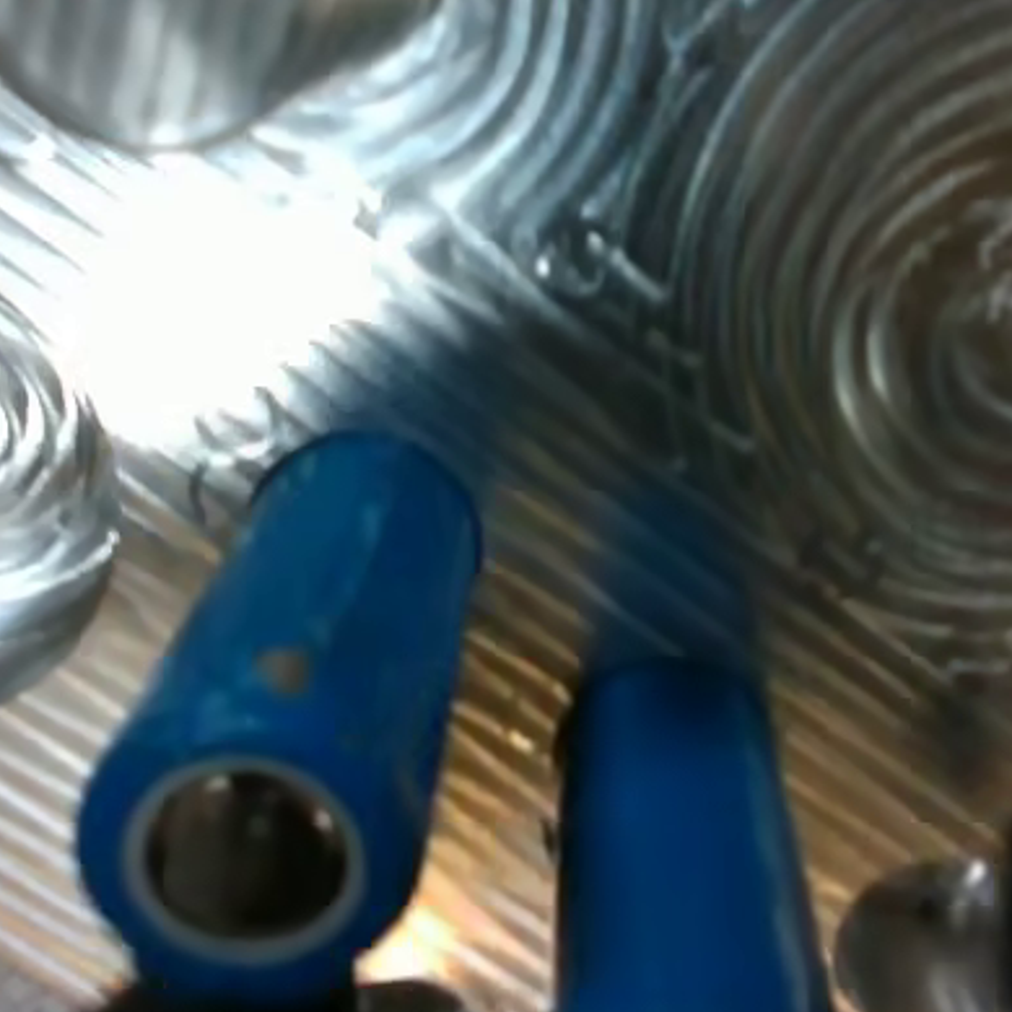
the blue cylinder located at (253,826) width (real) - 1.8 cm
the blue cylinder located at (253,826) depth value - 8.4 cm
